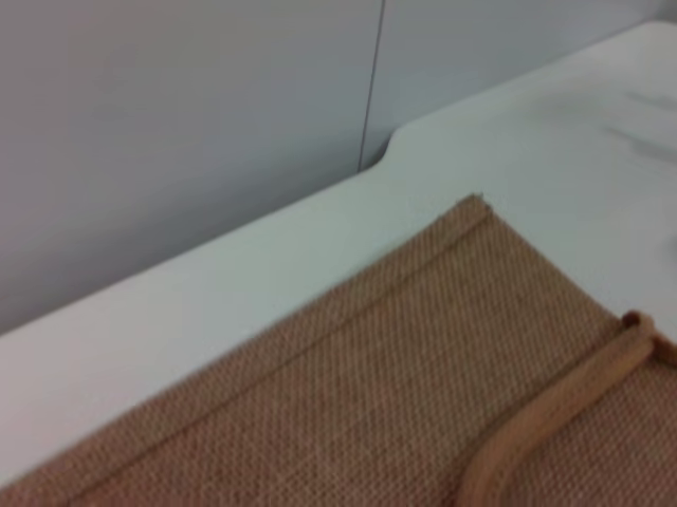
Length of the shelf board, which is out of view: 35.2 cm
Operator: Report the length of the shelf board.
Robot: 35.2 cm
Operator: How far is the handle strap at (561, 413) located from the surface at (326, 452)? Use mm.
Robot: approximately 95 millimetres
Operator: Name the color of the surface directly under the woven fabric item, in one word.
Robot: White
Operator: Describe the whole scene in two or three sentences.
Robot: A brown, coarsely woven fabric item with a hemmed edge and a rounded tan handle lies on a smooth white surface. Behind it is a plain grey panel with a thin dark vertical seam. The picture is slightly blurry, and faint shadows fall on the white surface at the right.
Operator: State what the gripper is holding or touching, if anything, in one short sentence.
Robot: No gripper is clearly visible, and nothing can be seen being held.
